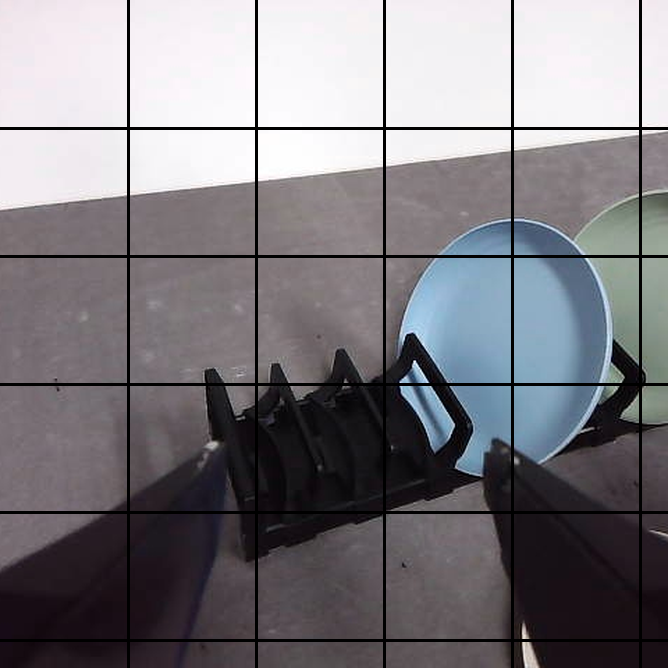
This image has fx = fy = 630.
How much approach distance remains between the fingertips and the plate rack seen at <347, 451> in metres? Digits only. 0.330
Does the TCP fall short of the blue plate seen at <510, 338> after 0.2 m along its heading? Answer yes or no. yes
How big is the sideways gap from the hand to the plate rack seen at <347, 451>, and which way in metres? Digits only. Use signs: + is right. -0.008
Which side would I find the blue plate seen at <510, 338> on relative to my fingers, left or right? right
